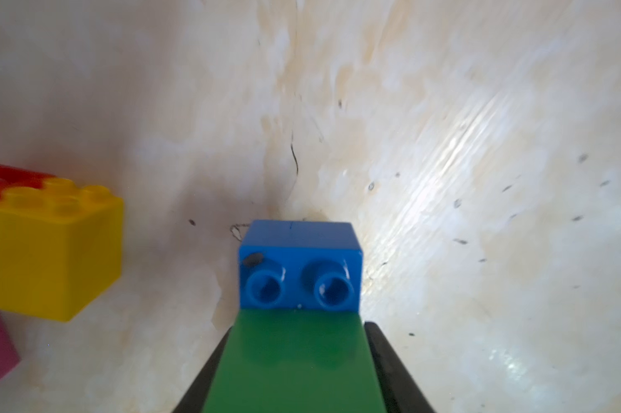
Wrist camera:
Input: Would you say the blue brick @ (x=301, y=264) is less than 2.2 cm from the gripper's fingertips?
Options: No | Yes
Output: No
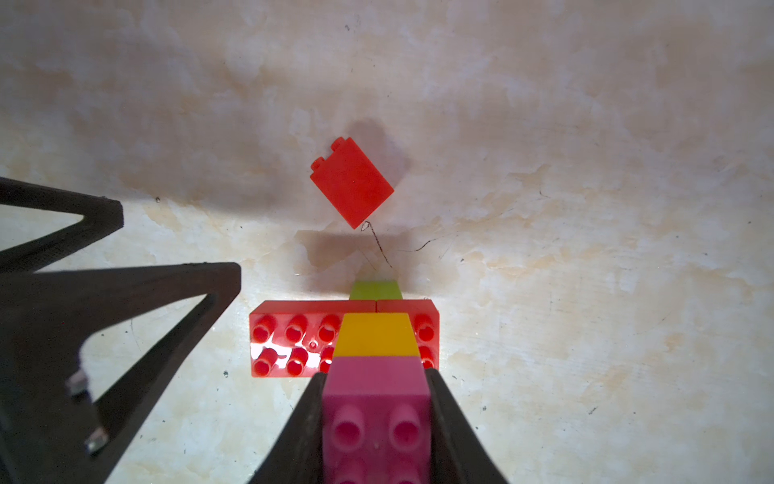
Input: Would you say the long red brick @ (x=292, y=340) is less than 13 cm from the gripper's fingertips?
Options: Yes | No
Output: Yes
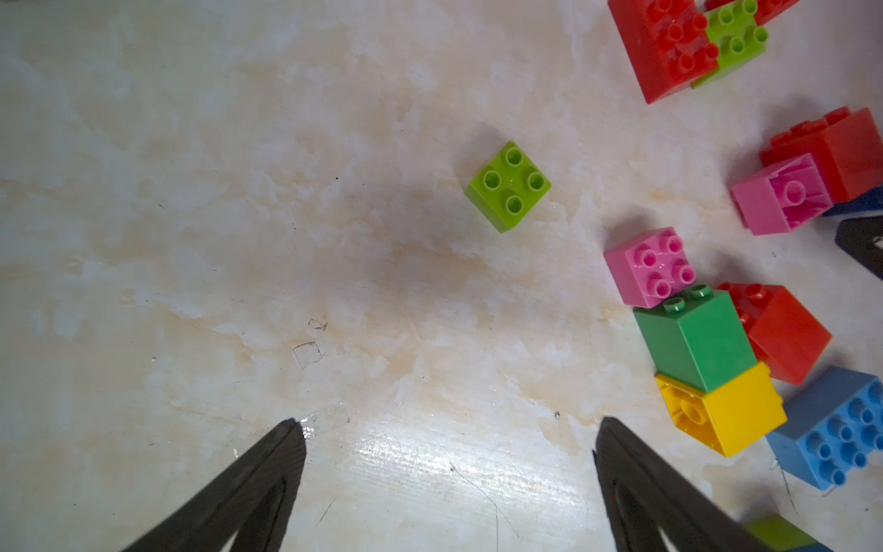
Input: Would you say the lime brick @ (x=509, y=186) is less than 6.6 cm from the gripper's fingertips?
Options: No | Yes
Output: No
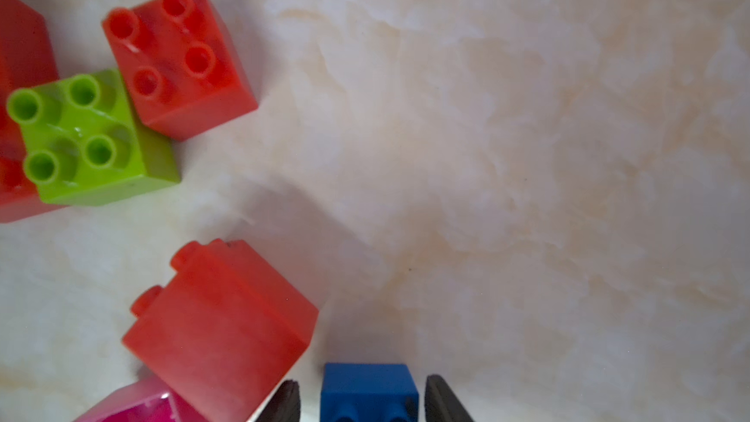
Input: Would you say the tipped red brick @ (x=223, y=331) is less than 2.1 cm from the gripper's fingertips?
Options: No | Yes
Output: No
